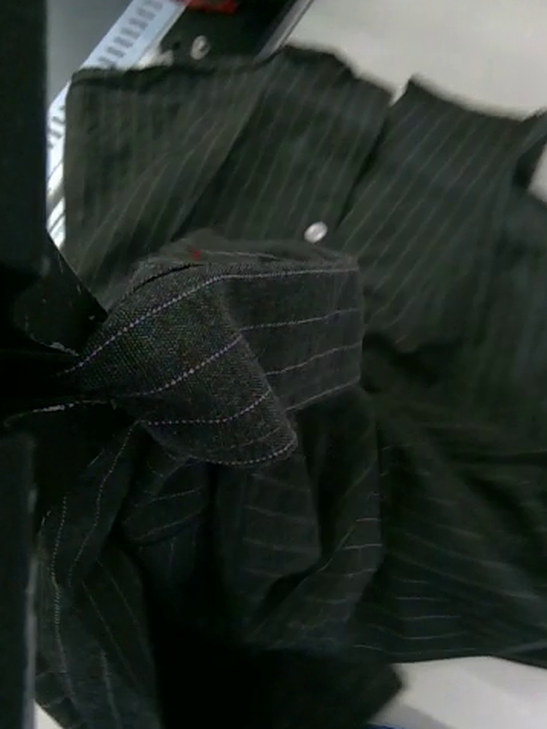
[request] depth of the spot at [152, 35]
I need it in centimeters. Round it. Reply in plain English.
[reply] I'd estimate 49 centimeters.
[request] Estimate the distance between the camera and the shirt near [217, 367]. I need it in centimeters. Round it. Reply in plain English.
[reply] The shirt near [217, 367] sits about 10 centimeters away.
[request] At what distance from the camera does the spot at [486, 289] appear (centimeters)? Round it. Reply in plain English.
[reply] That's 36 centimeters.
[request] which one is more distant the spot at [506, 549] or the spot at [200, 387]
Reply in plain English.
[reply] The spot at [506, 549] lies farther out.
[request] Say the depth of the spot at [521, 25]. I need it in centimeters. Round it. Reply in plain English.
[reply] Its depth is about 48 centimeters.
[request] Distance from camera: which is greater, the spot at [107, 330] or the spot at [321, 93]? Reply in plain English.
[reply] The spot at [321, 93] is more distant.
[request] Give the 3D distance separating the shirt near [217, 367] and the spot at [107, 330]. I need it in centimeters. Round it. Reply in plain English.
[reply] Best guess: 2 centimeters.
